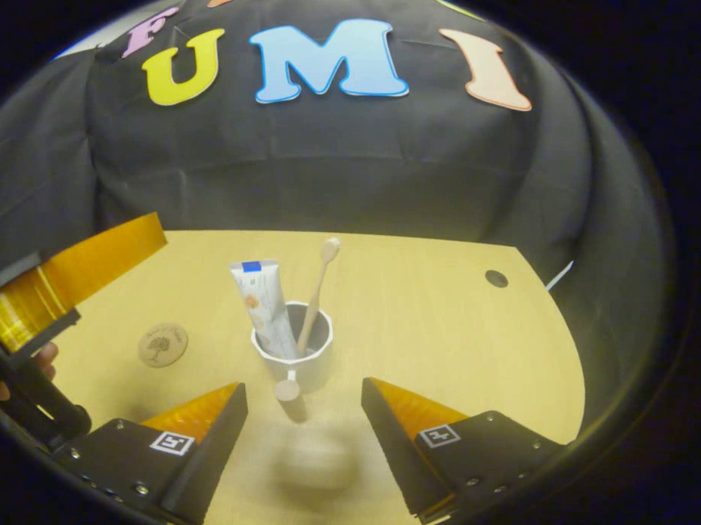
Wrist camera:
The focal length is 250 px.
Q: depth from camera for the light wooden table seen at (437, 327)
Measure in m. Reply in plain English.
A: From the viewpoint of this photo, the light wooden table seen at (437, 327) is 0.339m away.
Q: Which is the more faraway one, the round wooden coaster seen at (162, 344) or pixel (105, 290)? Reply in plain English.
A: Of the round wooden coaster seen at (162, 344) and pixel (105, 290), the one farther from the camera is pixel (105, 290).
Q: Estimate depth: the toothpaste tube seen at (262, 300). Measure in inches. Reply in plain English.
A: The z-distance from the camera to the toothpaste tube seen at (262, 300) is 7.3in.
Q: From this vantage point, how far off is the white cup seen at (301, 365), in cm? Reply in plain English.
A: In camera coordinates, the white cup seen at (301, 365) has a depth of 19.1cm.
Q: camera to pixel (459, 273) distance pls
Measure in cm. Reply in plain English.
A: Pixel (459, 273) lies at roughly 45.7cm from the camera.
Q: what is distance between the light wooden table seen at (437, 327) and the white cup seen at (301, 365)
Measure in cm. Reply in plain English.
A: The segment joining the light wooden table seen at (437, 327) and the white cup seen at (301, 365) has a length of 22.8cm.
